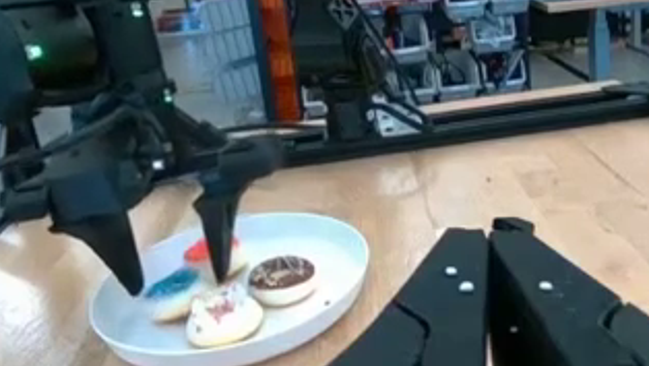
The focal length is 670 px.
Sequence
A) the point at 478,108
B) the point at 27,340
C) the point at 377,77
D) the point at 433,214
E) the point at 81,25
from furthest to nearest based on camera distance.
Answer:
1. the point at 478,108
2. the point at 377,77
3. the point at 433,214
4. the point at 27,340
5. the point at 81,25

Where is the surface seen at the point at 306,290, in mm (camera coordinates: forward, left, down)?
(467, 10, 72)

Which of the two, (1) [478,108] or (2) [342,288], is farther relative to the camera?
(1) [478,108]

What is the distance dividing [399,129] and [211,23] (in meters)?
1.752

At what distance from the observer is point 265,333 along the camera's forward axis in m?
0.442

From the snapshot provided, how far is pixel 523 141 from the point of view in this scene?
2.343 feet

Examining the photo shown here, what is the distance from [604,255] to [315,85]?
38.5cm

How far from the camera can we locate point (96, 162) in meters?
0.396

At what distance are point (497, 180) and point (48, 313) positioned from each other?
0.389 m

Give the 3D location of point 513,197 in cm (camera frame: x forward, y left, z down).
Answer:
(58.4, -17.0, 1.3)

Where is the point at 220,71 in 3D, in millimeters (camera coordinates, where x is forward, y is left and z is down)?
(2424, 362, -400)

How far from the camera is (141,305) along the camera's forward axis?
0.501 metres

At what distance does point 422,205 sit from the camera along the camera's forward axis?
60.3 cm

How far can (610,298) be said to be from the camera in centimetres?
7.3

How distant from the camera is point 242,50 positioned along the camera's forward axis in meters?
2.360

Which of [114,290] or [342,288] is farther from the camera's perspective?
[114,290]

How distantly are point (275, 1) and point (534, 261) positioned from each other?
2.238 meters

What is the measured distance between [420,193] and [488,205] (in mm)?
73

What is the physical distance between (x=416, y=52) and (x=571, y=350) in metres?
2.072

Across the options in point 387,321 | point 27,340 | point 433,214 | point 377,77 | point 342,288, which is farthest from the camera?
point 377,77

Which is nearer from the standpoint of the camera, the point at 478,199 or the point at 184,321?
the point at 184,321

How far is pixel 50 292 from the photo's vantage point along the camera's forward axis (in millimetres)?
568

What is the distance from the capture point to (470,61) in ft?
6.798
